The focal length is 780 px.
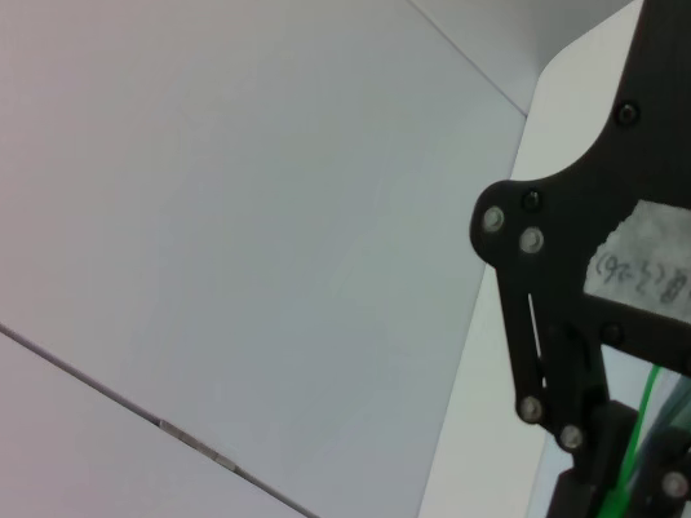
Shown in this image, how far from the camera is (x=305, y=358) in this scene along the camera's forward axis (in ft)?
1.48

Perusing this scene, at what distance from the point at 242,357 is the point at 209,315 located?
28 millimetres

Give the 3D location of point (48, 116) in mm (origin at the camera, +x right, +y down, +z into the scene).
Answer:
(-149, -71, 402)

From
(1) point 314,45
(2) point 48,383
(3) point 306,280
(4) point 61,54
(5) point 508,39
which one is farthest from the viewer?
(5) point 508,39

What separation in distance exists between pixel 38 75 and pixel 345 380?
234 mm

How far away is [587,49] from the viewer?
2.260ft

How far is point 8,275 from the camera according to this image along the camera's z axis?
36.2 centimetres

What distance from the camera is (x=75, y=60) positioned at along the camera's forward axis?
42.3 centimetres

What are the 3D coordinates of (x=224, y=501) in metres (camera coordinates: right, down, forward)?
(-0.060, 0.121, 0.390)

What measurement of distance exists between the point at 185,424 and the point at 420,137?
29.8cm

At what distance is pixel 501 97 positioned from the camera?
689 millimetres

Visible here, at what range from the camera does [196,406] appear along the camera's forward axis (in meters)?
0.40

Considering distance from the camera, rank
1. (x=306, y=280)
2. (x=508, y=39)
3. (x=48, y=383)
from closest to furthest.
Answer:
(x=48, y=383), (x=306, y=280), (x=508, y=39)

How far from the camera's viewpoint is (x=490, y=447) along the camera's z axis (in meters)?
0.45

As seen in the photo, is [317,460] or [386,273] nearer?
[317,460]

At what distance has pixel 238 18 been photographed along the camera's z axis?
51.1 cm

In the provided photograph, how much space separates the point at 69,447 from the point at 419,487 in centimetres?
21.3

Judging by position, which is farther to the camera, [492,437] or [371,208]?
[371,208]

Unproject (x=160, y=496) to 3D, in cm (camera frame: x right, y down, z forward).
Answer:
(-8.7, 11.2, 37.1)

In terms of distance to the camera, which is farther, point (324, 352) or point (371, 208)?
point (371, 208)

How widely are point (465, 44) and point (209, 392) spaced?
1.360 ft

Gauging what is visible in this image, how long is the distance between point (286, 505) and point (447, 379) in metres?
0.16

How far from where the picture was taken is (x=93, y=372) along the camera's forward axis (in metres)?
0.37
